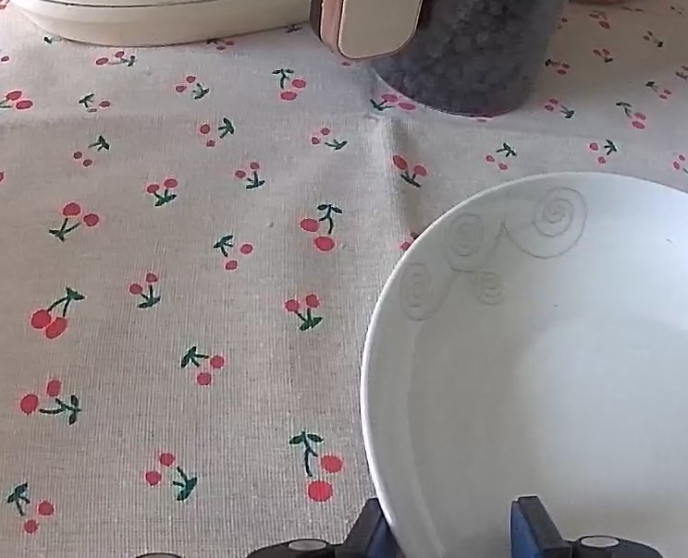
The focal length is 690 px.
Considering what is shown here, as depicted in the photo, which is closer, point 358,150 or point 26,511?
point 26,511

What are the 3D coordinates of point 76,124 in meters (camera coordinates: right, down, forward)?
(-0.101, -0.059, 0.240)

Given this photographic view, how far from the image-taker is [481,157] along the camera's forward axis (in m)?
0.253

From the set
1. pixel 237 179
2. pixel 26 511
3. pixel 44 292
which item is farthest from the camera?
pixel 237 179

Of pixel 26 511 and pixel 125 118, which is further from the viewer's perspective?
pixel 125 118

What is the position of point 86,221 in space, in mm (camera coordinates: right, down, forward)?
(-85, -20, 214)

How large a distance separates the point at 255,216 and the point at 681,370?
143 mm

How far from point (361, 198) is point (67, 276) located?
9.9 centimetres

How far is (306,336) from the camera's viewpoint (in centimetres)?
19.6

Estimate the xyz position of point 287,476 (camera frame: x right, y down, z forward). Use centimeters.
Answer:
(-1.5, 5.0, 17.0)

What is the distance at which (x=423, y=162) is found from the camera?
245 mm

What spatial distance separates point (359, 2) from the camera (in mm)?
216

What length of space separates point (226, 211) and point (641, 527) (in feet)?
0.519

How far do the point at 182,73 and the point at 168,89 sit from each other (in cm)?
1.1

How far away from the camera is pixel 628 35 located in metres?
0.332

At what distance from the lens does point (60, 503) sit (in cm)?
15.9

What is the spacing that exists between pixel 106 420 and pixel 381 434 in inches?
3.06

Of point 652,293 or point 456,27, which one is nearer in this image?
point 652,293

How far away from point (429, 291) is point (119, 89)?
0.520 ft

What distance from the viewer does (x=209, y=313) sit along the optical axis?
0.197 metres

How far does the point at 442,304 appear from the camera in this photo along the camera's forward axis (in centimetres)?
17.7

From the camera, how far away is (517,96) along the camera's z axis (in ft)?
0.889

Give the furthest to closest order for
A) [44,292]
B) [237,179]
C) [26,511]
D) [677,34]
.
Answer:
[677,34]
[237,179]
[44,292]
[26,511]
